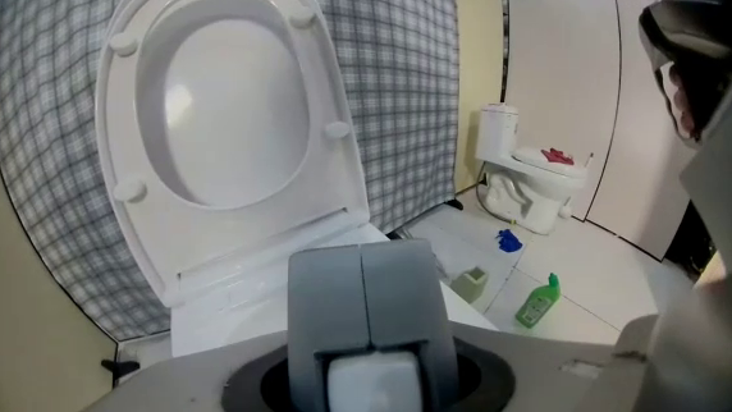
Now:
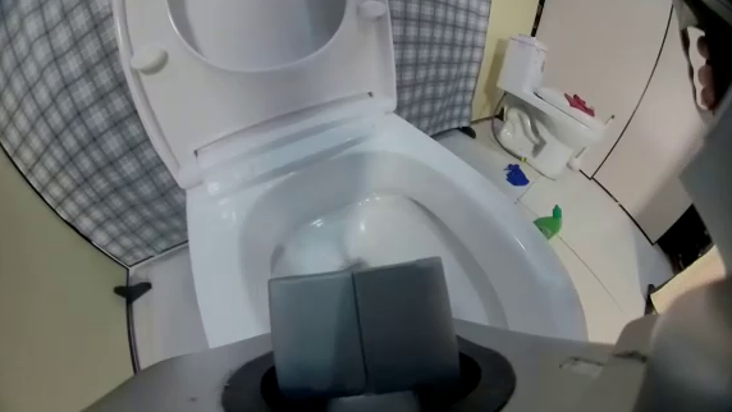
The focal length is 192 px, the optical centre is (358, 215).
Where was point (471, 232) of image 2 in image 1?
hidden
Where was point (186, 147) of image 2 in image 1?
[170, 269]
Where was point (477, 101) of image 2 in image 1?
[459, 174]
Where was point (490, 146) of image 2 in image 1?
[479, 215]
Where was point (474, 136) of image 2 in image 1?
[461, 207]
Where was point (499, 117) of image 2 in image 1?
[483, 182]
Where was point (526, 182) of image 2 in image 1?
[519, 246]
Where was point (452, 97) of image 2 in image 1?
[434, 176]
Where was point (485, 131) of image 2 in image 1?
[471, 200]
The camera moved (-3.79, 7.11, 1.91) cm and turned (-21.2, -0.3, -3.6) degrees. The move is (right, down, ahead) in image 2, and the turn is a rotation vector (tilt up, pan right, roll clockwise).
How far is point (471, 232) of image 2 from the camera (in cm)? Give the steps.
Same point in image 1: hidden, so can't triangulate
Estimated depth ≈ 22.1 cm
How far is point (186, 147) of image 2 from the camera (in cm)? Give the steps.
Same point in image 1: (170, 269)
Lens distortion: too large to triangulate
Estimated depth ≈ 19.9 cm
